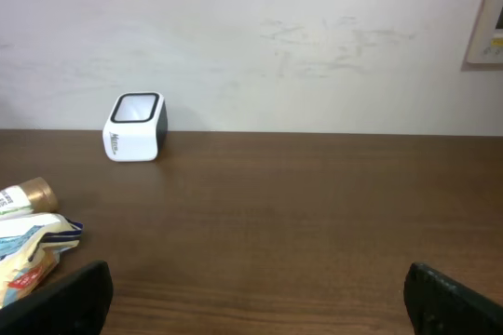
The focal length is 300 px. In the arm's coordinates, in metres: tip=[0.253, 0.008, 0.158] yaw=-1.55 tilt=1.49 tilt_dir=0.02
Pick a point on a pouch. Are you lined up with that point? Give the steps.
Pouch: at (13, 253)
Going straight down, the gripper lands: below the picture
Offset right in the picture: about -0.208 m
Offset up in the picture: about 0.116 m
Picture right, in the arm's axes = (cos(yaw), sin(yaw)) = (cos(-1.55), sin(-1.55)) = (0.021, -1.000)
Picture up, in the arm's axes = (-sin(yaw), cos(yaw)) = (1.000, 0.021)
Move = offset right * picture right + offset up * picture up = -0.208 * (0.021, -1.000) + 0.116 * (1.000, 0.021) = (0.112, 0.210) m
Goal = tip + move = (0.253, 0.008) + (0.112, 0.210) = (0.365, 0.218) m
Distance to move = sqrt(0.112^2 + 0.210^2) = 0.238 m
Lined up (within 0.02 m)? 0.238 >= 0.02, so no
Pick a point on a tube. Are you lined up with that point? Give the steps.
Tube: at (8, 199)
Going straight down, the gripper lands: below the picture
Offset right in the picture: about -0.300 m
Offset up in the picture: about 0.223 m
Picture right, in the arm's axes = (cos(yaw), sin(yaw)) = (cos(-1.55), sin(-1.55)) = (0.021, -1.000)
Picture up, in the arm's axes = (-sin(yaw), cos(yaw)) = (1.000, 0.021)
Move = offset right * picture right + offset up * picture up = -0.300 * (0.021, -1.000) + 0.223 * (1.000, 0.021) = (0.217, 0.305) m
Goal = tip + move = (0.253, 0.008) + (0.217, 0.305) = (0.470, 0.313) m
Distance to move = sqrt(0.217^2 + 0.305^2) = 0.374 m
Lined up (within 0.02 m)? 0.374 >= 0.02, so no
